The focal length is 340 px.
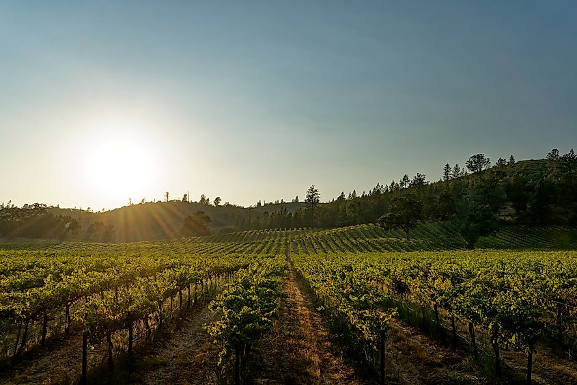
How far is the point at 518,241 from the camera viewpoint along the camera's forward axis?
7612cm

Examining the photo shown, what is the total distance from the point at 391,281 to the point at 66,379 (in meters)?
21.4

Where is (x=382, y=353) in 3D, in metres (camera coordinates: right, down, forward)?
(3.43, 5.89, 12.33)

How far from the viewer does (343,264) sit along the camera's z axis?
36.7 meters

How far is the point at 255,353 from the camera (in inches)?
624

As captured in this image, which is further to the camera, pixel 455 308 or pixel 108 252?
pixel 108 252

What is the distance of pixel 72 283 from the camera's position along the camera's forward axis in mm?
17688

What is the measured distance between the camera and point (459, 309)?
1449cm

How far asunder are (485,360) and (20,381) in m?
18.0

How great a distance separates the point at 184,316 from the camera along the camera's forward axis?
22.6m

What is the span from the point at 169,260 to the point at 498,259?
39.4 metres

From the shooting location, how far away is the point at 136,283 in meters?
25.4

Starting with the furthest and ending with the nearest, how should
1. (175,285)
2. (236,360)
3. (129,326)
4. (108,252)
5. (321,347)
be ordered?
(108,252), (175,285), (321,347), (129,326), (236,360)

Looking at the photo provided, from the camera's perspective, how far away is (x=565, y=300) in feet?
62.3

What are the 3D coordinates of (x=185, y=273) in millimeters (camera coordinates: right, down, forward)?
(-7549, 5899, 24609)

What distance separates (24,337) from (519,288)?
82.5 ft

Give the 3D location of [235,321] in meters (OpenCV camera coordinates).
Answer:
(-1.98, 4.77, 12.48)

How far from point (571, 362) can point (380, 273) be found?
14131mm

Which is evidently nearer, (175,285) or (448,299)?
(448,299)

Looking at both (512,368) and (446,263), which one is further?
(446,263)

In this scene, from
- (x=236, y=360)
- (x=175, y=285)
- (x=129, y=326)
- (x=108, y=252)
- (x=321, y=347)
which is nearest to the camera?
(x=236, y=360)

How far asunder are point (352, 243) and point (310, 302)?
2053 inches

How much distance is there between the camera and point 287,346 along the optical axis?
16969 millimetres
